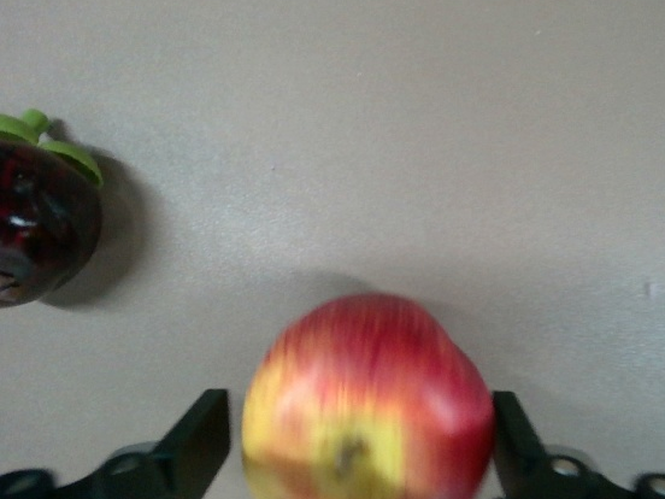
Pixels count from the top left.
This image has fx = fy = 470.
[request] Which side of the fingers is the apple at pixel <368, 424> on, and how far over?
[reply] 0.005m to the right
[request] Can you tell me how I should move the hand, sideways, vertically and forward or back, to get to the purple fruit at pixel <49, 194>?
[reply] 0.096m to the left; 0.079m up; 0.013m back
